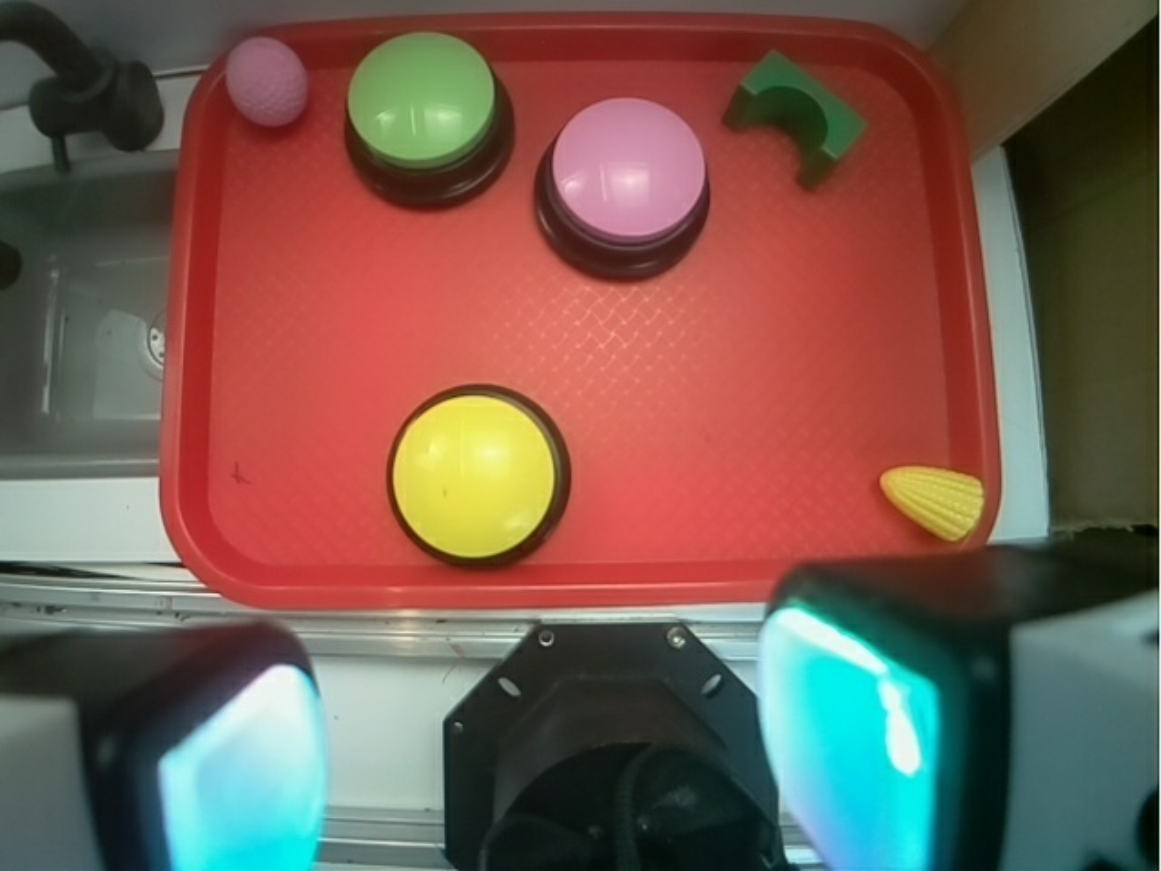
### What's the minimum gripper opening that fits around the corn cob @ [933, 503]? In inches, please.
1.2in

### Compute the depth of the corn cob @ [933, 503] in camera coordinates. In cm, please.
27.9cm

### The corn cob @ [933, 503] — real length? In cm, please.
4.9cm

